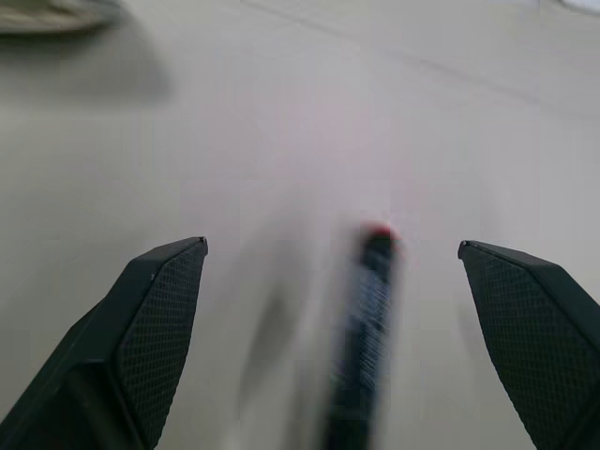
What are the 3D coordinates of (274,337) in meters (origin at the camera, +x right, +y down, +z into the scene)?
(-0.008, 0.039, 0.126)

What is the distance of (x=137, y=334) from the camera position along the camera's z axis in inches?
2.44

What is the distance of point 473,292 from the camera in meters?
0.094

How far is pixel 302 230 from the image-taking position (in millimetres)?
153

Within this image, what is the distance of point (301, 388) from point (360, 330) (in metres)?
0.029

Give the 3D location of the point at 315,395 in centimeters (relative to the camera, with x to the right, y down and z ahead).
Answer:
(0.6, 5.5, 11.9)

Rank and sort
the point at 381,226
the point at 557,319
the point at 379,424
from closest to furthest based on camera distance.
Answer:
the point at 557,319
the point at 379,424
the point at 381,226

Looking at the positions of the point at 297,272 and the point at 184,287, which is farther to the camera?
the point at 297,272

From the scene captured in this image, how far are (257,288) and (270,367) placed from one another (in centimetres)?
2.8

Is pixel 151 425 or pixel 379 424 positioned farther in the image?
pixel 379 424

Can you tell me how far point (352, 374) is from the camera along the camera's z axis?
0.124m

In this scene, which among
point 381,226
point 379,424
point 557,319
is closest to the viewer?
point 557,319

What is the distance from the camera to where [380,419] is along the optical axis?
115 mm

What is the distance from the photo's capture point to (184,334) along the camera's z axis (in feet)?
0.277

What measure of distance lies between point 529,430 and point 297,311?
78 millimetres

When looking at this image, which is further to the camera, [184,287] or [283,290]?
[283,290]

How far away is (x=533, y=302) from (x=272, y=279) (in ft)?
0.285

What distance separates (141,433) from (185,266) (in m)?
0.034

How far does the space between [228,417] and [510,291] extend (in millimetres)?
85

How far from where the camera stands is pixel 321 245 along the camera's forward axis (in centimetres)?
15.1

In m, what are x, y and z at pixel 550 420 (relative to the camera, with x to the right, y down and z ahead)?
(0.045, 0.034, 0.065)

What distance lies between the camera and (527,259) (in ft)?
0.251

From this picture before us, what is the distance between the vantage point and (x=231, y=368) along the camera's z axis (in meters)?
0.118
